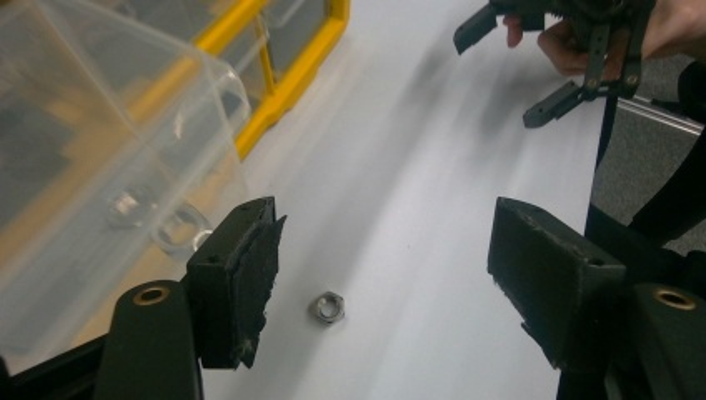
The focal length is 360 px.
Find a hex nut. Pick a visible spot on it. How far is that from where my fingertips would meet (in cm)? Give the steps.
Where the fingertips would meet: at (385, 220), depth ~ 11.2 cm
Hex nut: at (328, 305), depth ~ 26.1 cm
Ahead = object depth - fingertip depth = 26.1 - 11.2 = 14.9 cm
Right of the fingertips ~ -2.7 cm
Down from the fingertips ~ 7.1 cm
Distance = sqrt(ahead**2 + right**2 + down**2) = sqrt(14.9**2 + (-2.7)**2 + 7.1**2) = 16.7 cm
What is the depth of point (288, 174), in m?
0.31
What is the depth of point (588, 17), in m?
0.26
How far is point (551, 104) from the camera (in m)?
0.26
